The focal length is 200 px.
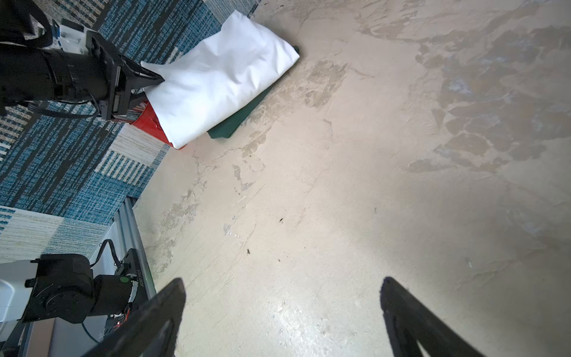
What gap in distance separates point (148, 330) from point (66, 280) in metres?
0.376

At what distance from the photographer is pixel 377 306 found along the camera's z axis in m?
0.181

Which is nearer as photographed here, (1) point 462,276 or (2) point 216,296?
(1) point 462,276

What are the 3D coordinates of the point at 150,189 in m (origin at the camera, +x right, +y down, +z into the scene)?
(-0.355, 0.033, 0.541)

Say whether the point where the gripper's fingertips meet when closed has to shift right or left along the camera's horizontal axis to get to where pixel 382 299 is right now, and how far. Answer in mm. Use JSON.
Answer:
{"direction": "right", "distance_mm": 47}

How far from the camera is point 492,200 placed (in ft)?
0.538

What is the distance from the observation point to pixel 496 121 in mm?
181

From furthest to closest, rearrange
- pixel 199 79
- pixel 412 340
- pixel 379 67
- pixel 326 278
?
pixel 199 79
pixel 379 67
pixel 326 278
pixel 412 340

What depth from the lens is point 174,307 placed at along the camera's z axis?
8.5 centimetres

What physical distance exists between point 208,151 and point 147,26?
1.171 feet

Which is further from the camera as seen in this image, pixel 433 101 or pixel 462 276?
pixel 433 101

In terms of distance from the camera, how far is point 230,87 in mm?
356

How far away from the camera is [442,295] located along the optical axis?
16.1 centimetres

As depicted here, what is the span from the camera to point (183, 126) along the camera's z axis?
354mm

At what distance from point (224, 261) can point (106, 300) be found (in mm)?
237

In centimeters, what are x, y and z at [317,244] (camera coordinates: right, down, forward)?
(4.0, 7.3, 23.2)

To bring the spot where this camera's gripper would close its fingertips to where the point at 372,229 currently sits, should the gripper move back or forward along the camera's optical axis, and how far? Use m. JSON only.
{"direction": "forward", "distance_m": 0.111}

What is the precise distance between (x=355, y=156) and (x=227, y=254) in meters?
0.225

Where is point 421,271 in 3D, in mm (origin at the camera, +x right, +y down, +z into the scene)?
(120, 77, 173)

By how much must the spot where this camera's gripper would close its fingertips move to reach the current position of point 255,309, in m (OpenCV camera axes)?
(-0.033, 0.103, 0.152)

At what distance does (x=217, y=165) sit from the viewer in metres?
0.404

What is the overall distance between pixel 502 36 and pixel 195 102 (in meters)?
0.406

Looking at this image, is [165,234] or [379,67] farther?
[165,234]

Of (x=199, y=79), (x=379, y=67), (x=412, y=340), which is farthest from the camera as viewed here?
(x=199, y=79)

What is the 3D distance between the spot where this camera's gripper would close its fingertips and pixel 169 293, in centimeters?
4.7

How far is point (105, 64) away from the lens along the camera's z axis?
0.285 metres

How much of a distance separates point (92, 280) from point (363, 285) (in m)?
0.426
